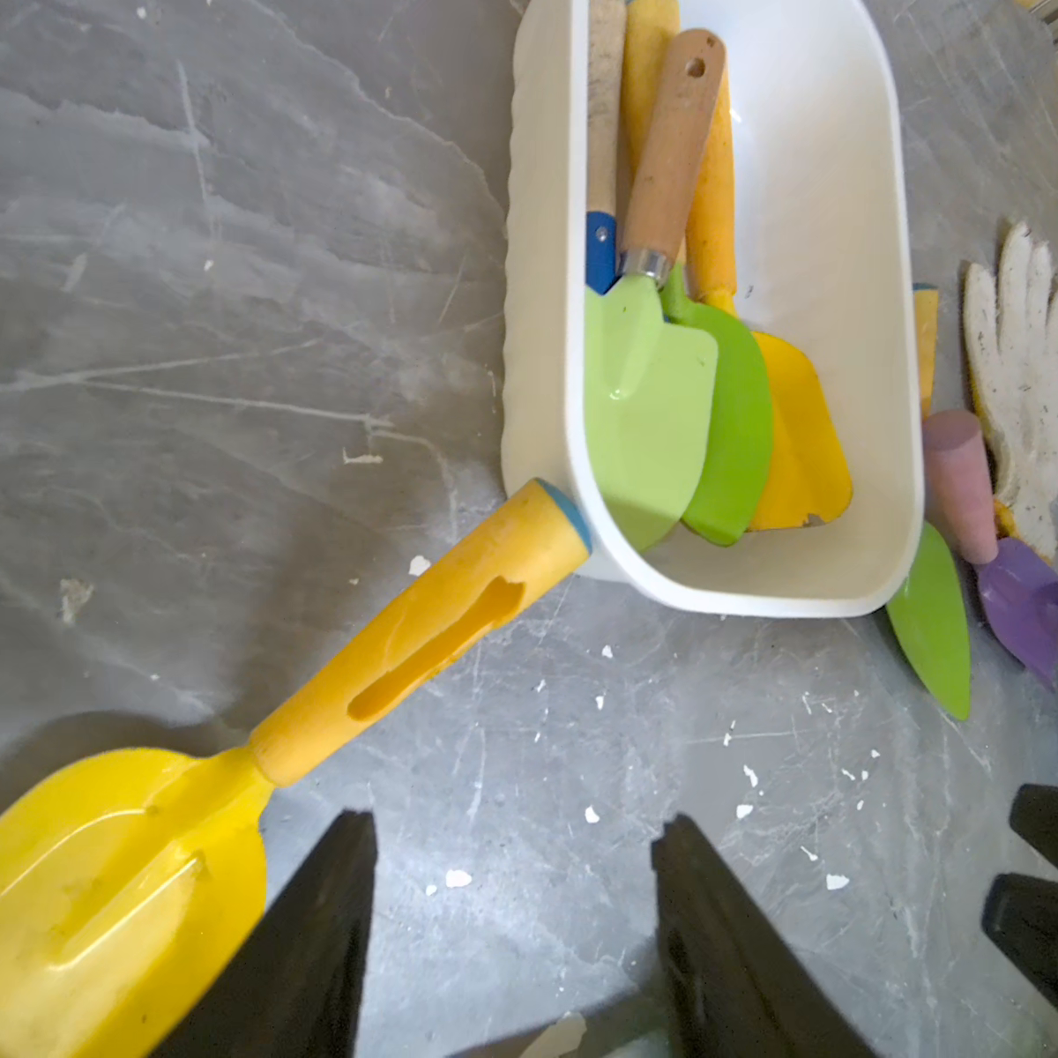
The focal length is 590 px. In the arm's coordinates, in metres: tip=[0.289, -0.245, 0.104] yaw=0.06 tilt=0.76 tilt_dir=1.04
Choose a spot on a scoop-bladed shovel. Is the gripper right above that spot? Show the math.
Scoop-bladed shovel: pixel (311, 729)
Where the gripper would land: (349, 728)
Error right in the image ≈ -0.017 m
Error up in the image ≈ 0.006 m
Image right, in the arm's axes = (cos(yaw), sin(yaw)) = (cos(0.06), sin(0.06)) = (0.998, 0.060)
Image up, in the arm's axes = (-sin(yaw), cos(yaw)) = (-0.060, 0.998)
Move = error right × image right + error up × image up = -0.017 × (0.998, 0.060) + 0.006 × (-0.060, 0.998) = (-0.017, 0.005) m
Target = tip + move = (0.289, -0.245) + (-0.017, 0.005) = (0.272, -0.240) m
Length of the move = √((-0.017)² + 0.005²) = 0.018 m
Lined up (within 0.02 m)? 0.018 < 0.02, so yes
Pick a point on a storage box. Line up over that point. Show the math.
Storage box: pixel (830, 184)
Where the gripper would land: (349, 728)
Error right in the image ≈ 0.197 m
Error up in the image ≈ 0.210 m
Image right, in the arm's axes = (cos(yaw), sin(yaw)) = (cos(0.06), sin(0.06)) = (0.998, 0.060)
Image up, in the arm's axes = (-sin(yaw), cos(yaw)) = (-0.060, 0.998)
Move = error right × image right + error up × image up = 0.197 × (0.998, 0.060) + 0.210 × (-0.060, 0.998) = (0.184, 0.221) m
Target = tip + move = (0.289, -0.245) + (0.184, 0.221) = (0.473, -0.024) m
Length of the move = √(0.184² + 0.221²) = 0.288 m
Lined up to begin with (within 0.02 m)? 0.288 ≥ 0.02, so no
